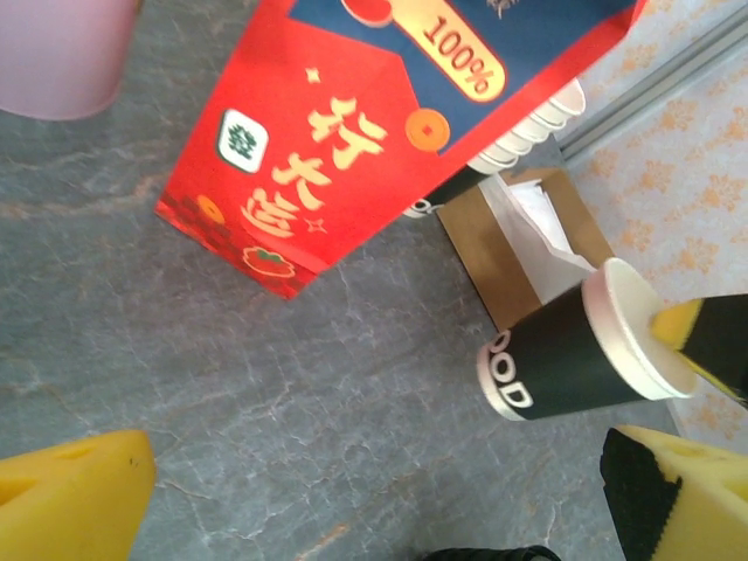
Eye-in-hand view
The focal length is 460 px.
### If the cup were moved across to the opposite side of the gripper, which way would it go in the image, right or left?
left

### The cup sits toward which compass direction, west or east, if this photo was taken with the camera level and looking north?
east

